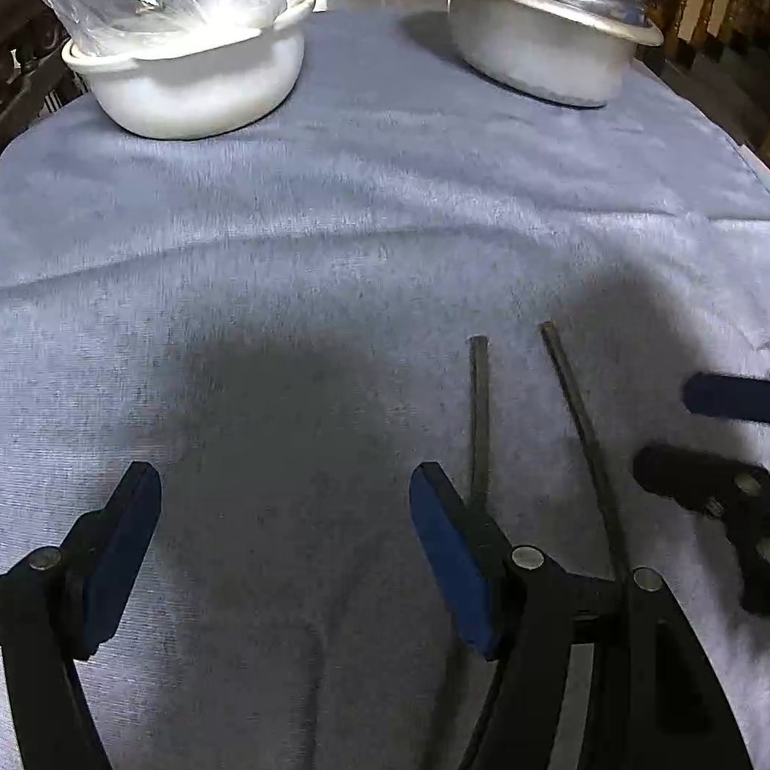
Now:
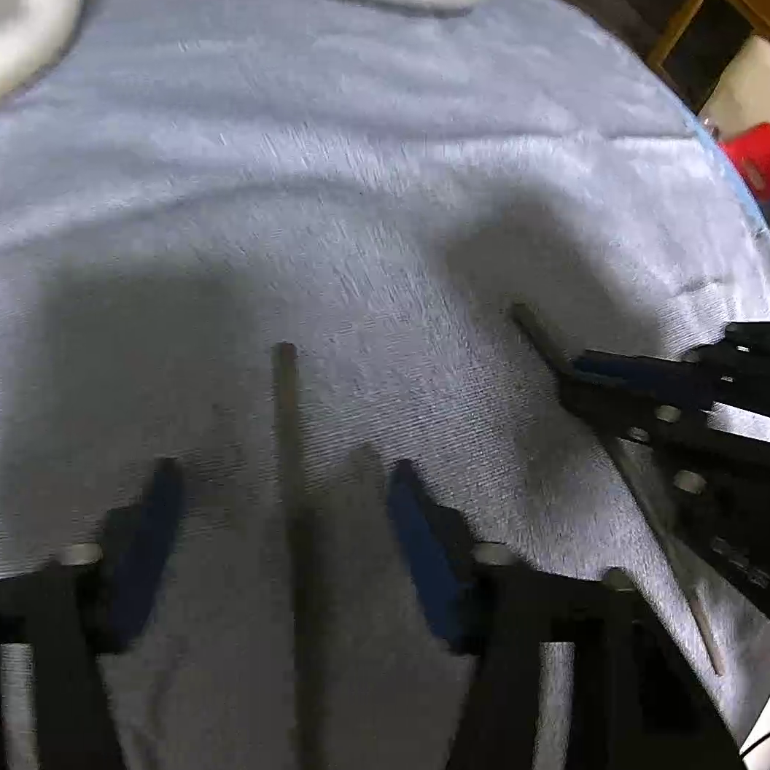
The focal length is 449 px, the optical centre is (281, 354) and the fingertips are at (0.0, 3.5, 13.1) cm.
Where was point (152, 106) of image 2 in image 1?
[366, 156]
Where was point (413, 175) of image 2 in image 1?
[565, 235]
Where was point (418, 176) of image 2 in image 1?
[569, 236]
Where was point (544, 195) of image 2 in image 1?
[658, 260]
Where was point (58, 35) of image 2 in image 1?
[287, 83]
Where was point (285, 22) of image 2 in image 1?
[464, 104]
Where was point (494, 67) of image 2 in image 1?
[622, 155]
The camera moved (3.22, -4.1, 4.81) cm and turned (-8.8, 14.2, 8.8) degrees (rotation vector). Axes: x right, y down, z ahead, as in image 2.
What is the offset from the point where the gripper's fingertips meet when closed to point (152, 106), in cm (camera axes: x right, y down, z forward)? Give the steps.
In image 1: (366, 156)
Lens distortion: too large to triangulate
Depth by eye ≈ 17.9 cm
Right of the camera ≈ -5.9 cm
Down from the camera ≈ -11.5 cm
From the fingertips = (right, down, depth) - fingertips = (-5.9, -11.5, 17.9) - (0.0, 3.5, 13.1) = (-5.9, -15.0, 4.8) cm
Between the fingers? no
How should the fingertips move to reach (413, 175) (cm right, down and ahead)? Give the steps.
In image 1: (565, 235)
Lens distortion: too large to triangulate
Depth by eye ≈ 17.1 cm
Right of the camera ≈ 5.5 cm
Down from the camera ≈ -7.5 cm
From the fingertips = (right, down, depth) - fingertips = (5.5, -7.5, 17.1) - (0.0, 3.5, 13.1) = (5.5, -11.0, 4.0) cm
Between the fingers? no
